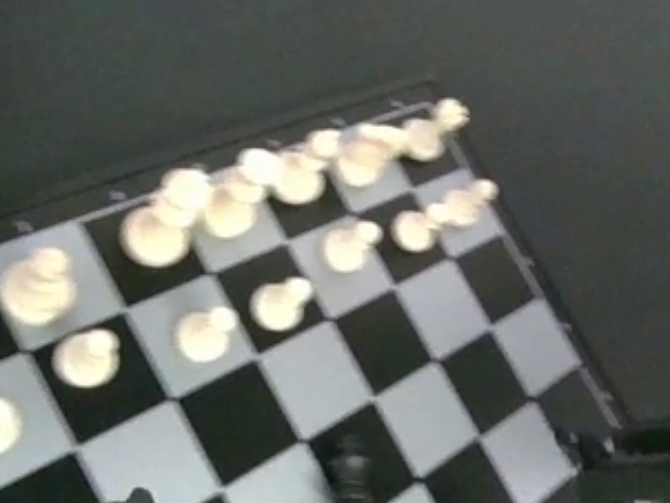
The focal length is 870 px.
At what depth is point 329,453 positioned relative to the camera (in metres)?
0.29

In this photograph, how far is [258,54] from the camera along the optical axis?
35.9 centimetres

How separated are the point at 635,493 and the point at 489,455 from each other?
0.262 ft

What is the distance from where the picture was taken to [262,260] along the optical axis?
0.998 ft

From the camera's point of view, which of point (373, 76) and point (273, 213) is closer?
point (273, 213)

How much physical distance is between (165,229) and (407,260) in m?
0.10

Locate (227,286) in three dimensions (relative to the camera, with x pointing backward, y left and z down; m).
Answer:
(-0.295, 0.035, 0.012)

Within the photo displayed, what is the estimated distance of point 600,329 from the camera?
0.39m

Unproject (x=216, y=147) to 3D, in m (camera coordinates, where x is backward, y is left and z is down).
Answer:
(-0.317, 0.042, -0.037)

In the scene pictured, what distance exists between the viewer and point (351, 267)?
31.6cm

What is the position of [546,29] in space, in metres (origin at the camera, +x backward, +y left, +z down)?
(-0.451, -0.112, -0.117)

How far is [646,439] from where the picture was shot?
264mm

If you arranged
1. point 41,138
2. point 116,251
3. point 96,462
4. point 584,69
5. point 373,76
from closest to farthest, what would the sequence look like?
point 96,462 < point 116,251 < point 41,138 < point 373,76 < point 584,69

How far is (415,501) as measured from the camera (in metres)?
0.29

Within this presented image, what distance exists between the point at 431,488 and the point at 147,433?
99 mm

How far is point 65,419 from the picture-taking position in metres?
0.26

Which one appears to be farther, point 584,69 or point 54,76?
point 584,69

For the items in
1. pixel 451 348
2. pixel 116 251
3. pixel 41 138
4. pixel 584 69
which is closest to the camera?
pixel 116 251

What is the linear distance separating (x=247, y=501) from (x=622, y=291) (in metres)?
0.22

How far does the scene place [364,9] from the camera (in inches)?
15.59

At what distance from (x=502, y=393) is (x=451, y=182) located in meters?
0.09

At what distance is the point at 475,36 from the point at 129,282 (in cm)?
22.7
